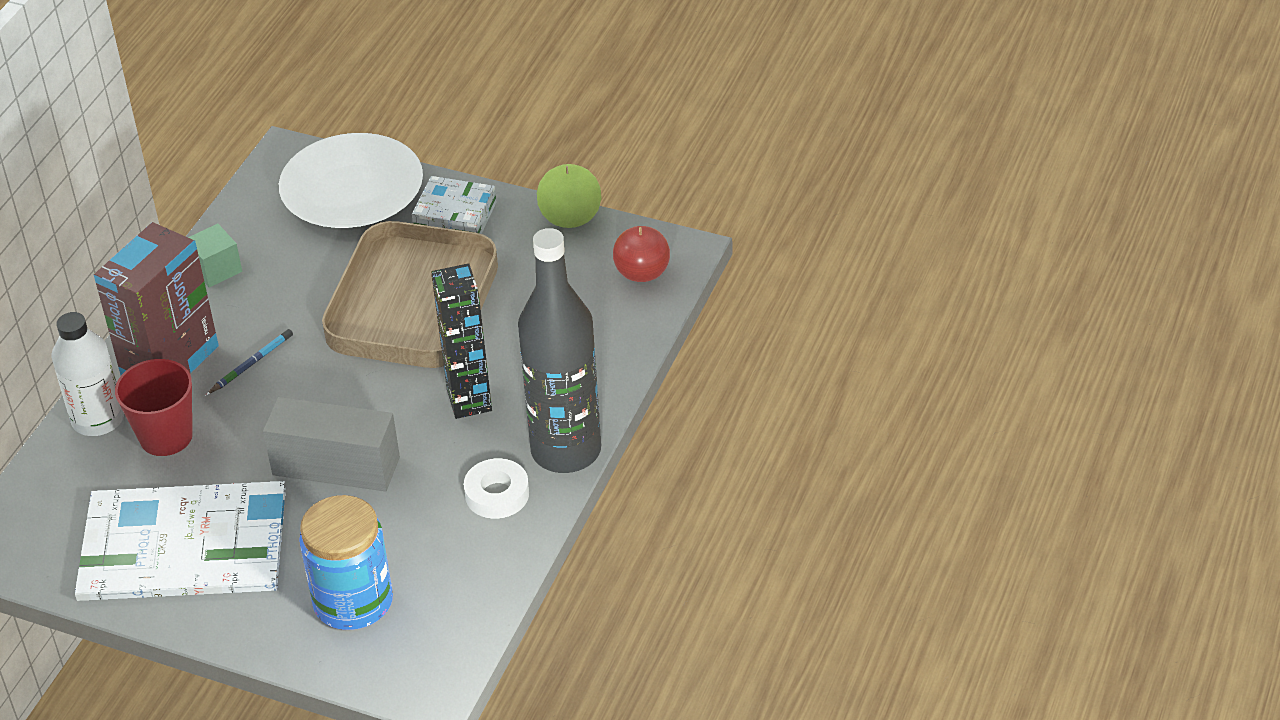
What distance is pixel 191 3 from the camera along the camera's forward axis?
4323mm

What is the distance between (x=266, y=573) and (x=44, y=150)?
73.2 cm

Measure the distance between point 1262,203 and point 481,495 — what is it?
179.6cm

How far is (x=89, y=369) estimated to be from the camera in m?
2.566

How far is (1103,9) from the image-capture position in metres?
4.217

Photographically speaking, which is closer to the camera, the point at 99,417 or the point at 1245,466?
the point at 99,417

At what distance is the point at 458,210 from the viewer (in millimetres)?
2830

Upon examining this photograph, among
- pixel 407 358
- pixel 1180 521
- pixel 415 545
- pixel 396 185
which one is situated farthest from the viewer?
pixel 1180 521

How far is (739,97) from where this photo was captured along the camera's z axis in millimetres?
4083

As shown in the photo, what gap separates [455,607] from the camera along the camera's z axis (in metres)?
2.448

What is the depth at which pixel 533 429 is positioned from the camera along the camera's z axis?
8.350 feet

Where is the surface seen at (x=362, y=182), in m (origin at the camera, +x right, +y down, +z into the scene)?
(-0.332, -0.212, 2.907)

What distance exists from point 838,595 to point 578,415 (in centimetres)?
91.3

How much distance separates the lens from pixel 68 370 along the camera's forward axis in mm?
2563

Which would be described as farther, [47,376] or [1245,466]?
[1245,466]

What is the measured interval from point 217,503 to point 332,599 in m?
0.222

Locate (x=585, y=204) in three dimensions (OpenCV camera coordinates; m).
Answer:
(-0.063, -0.179, 2.800)
